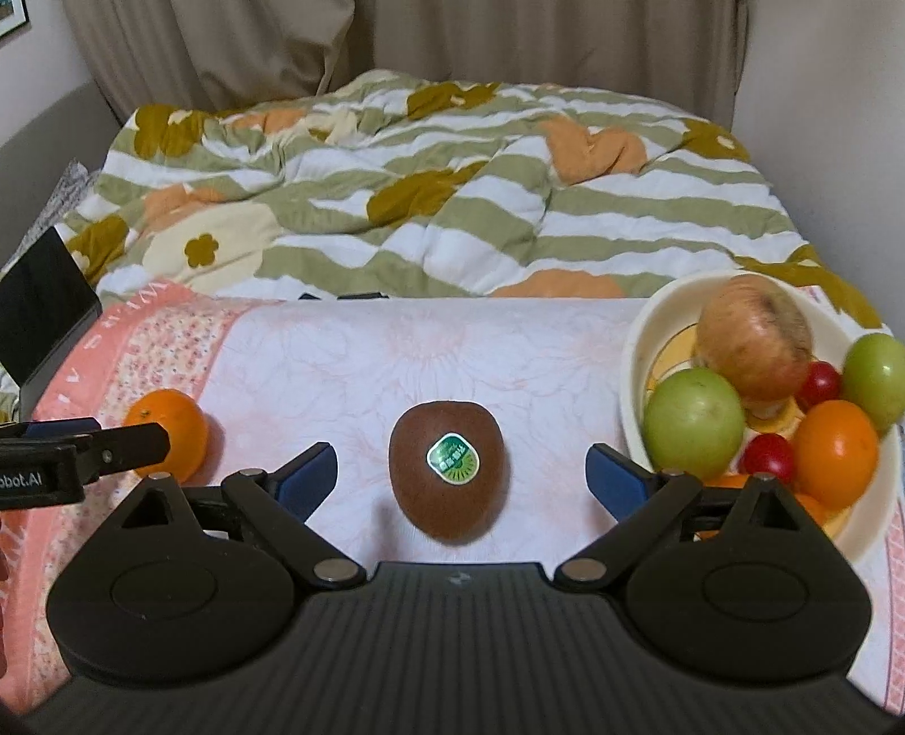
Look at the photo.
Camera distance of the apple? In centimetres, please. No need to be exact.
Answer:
The apple sits about 16 cm away.
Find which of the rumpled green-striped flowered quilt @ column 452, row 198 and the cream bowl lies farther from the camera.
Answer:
Looks like the rumpled green-striped flowered quilt.
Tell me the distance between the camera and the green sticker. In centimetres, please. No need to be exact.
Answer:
Roughly 16 cm.
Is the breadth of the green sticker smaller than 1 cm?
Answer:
no
